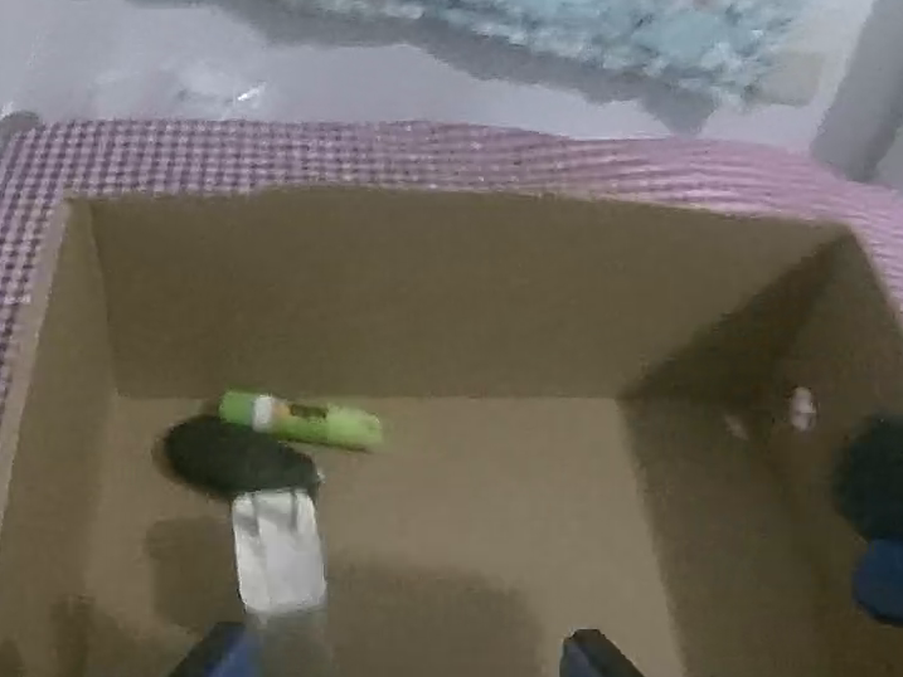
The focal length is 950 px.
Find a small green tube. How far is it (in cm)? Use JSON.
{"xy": [306, 423], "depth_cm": 37.4}
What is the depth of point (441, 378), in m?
0.398
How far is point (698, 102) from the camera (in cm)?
102.7
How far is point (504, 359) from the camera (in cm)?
39.4
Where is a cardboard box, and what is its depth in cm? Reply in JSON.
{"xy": [586, 378], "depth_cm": 40.7}
